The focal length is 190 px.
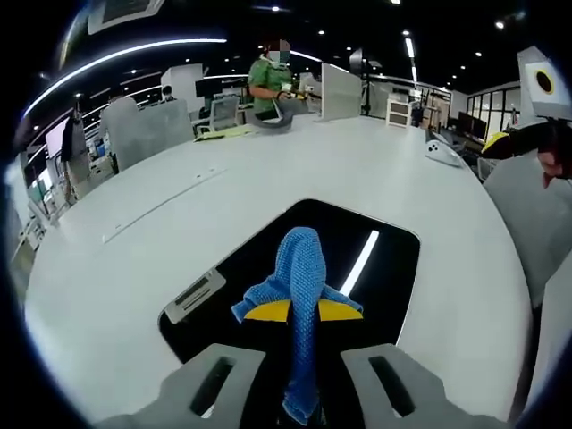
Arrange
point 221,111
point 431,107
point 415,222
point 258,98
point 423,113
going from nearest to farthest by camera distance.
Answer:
point 415,222, point 258,98, point 221,111, point 431,107, point 423,113

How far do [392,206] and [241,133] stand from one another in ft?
2.314

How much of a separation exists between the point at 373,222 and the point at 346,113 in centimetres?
127.6

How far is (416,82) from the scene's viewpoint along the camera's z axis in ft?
12.821

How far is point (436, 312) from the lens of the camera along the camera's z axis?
112mm

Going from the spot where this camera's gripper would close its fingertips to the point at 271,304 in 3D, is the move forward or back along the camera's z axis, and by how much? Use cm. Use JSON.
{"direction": "back", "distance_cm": 2.7}

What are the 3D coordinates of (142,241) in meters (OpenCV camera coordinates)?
(-0.209, 0.031, 0.191)

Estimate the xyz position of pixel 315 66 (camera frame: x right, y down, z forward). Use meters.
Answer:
(0.583, -4.872, 4.589)

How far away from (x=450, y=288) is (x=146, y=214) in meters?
0.429

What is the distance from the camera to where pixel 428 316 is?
11.1 cm

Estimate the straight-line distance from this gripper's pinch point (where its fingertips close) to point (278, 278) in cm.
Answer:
1.4

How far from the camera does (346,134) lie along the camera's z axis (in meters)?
0.660

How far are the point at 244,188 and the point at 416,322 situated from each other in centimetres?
29.0

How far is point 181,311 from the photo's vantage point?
118 millimetres

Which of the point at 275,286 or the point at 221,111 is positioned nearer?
the point at 275,286

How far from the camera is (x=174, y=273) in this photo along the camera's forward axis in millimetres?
154

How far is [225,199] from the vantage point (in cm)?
26.7

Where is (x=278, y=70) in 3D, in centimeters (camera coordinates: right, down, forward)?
(-14.8, -119.2, 116.8)

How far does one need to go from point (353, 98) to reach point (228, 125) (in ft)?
6.014

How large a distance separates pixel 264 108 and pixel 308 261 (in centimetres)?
152.6

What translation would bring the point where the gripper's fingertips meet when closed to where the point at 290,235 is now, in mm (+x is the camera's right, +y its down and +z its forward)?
(-2, -38, 16)

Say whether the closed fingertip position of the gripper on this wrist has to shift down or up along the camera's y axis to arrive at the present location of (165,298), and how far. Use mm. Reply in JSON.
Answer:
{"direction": "down", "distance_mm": 23}

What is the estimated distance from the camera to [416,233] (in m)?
0.193

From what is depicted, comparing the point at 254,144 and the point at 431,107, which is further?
the point at 431,107

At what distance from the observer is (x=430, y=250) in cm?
17.0

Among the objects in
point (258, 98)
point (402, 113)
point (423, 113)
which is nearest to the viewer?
point (402, 113)

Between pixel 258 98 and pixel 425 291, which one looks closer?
pixel 425 291
